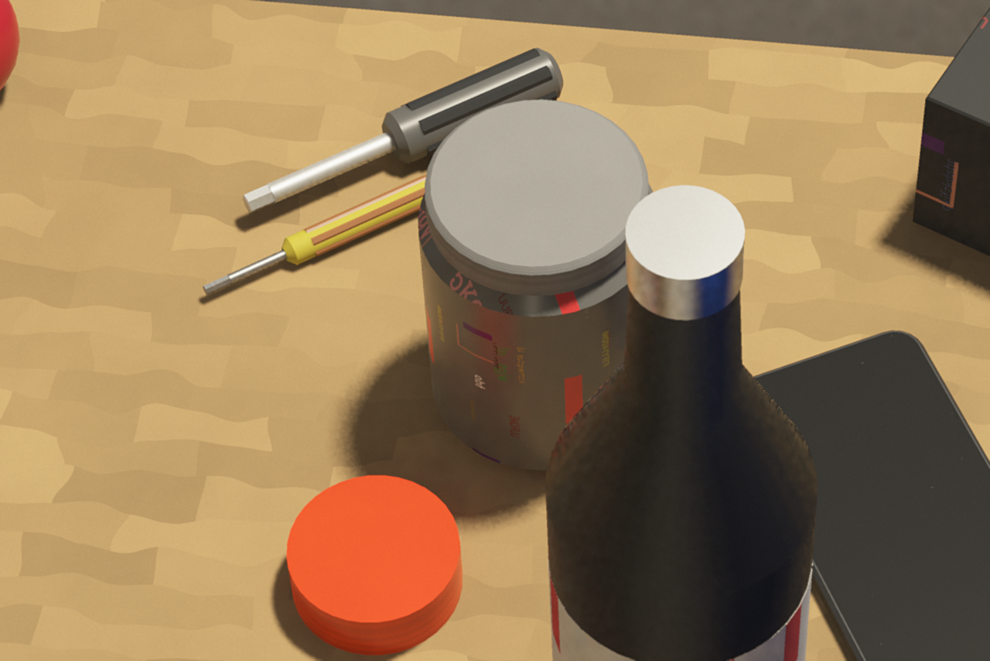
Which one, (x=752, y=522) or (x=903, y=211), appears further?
(x=903, y=211)

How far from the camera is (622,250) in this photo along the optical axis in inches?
42.52

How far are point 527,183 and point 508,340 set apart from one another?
0.052 meters

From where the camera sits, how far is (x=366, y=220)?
1.218 m

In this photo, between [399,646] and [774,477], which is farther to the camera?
[399,646]

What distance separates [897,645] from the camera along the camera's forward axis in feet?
3.630

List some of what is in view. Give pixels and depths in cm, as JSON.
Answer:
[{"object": "jar", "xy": [526, 271], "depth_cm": 107.0}, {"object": "screwdriver", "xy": [428, 121], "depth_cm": 123.0}]

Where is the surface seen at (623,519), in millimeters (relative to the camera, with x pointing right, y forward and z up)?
(35, 905, -51)

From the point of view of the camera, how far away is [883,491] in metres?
1.143

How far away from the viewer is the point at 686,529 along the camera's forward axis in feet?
2.954

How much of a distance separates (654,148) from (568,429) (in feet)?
1.069

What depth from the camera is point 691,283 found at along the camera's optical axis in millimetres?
834

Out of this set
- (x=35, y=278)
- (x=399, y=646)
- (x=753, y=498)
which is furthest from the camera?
(x=35, y=278)

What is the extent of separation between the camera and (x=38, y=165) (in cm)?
125.2

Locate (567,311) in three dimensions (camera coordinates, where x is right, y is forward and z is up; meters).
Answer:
(0.023, 1.083, 0.006)

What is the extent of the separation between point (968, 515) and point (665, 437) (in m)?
0.277

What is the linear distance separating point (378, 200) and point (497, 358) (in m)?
0.135

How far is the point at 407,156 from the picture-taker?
1.234 metres
